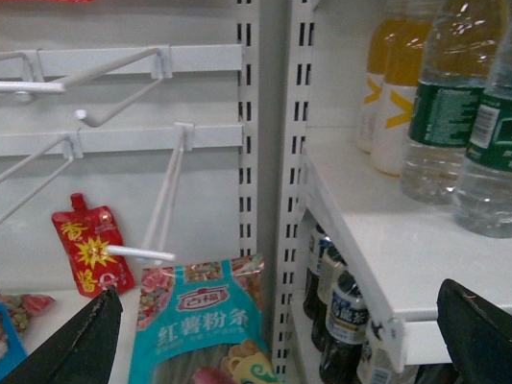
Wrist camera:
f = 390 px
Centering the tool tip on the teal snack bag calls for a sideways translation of five centimetres left.
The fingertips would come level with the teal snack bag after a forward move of twenty-three centimetres.
